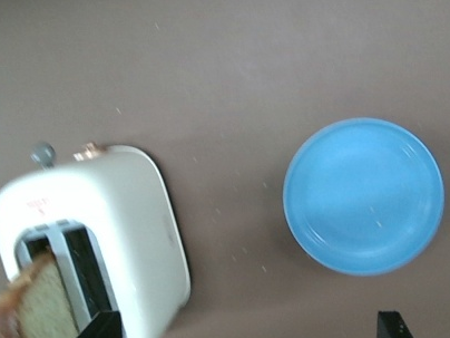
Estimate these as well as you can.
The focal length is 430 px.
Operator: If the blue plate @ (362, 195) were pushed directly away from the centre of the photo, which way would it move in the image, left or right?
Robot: Right
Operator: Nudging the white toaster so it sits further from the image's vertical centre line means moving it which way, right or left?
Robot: Left
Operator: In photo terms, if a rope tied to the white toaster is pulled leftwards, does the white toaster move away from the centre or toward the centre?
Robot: Away from the centre
